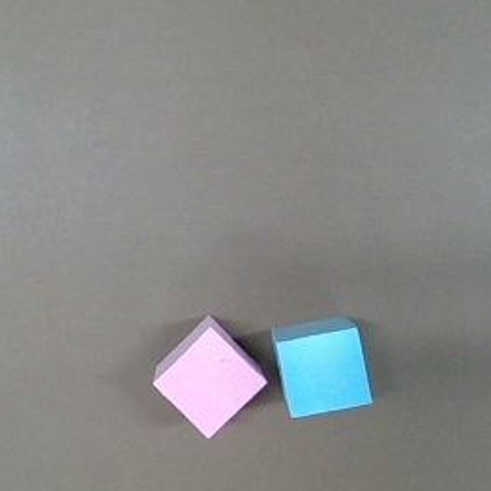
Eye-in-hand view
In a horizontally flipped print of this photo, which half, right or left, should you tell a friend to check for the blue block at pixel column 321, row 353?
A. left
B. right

A.

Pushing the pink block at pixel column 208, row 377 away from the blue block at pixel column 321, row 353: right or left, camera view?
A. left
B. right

A.

